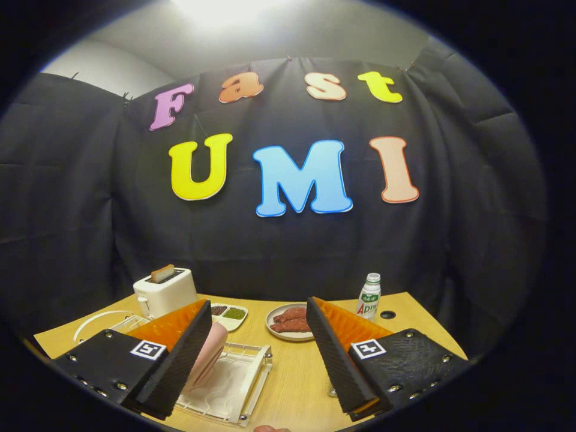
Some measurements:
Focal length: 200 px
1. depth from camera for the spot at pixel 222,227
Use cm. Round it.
72cm
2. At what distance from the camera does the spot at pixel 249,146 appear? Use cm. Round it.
72cm
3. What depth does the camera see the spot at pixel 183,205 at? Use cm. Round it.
73cm
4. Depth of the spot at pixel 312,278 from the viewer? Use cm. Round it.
70cm
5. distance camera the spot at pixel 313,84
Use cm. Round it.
71cm
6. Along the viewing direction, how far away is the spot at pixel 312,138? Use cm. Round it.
71cm
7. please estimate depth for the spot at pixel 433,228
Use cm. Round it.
67cm
